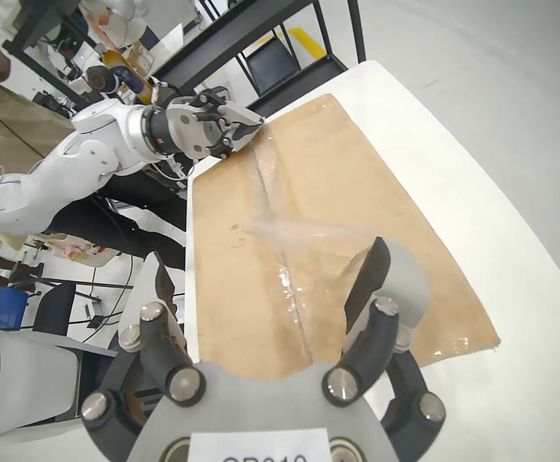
Input: Not the pixel distance, the real one: how far is the spot at pixel (302, 28) from the spot at pixel (242, 246) (centimetres)? Tell me briefly.
Output: Close to 247.0 cm.
Input: Not the pixel distance, the real one: how far is the spot at pixel (415, 38) from the spot at pixel (170, 417) (centimetres)? Tell me briefly.
Output: Close to 194.0 cm.
Input: Not the pixel distance, the real one: how far is the spot at pixel (114, 114) from the spot at pixel (117, 164) (centimetres)? Tell me briefly.
Output: Close to 7.4 cm.
Input: If you measured from the camera, how much farther would the spot at pixel (398, 169) be than the spot at pixel (114, 114) (centimetres)? Tell me briefly.
Output: 9.5 cm.
Input: How far away from the viewer does the spot at pixel (242, 246) sit (centimetres)? Tell me briefly.
Output: It's roughly 23.2 cm from the lens.
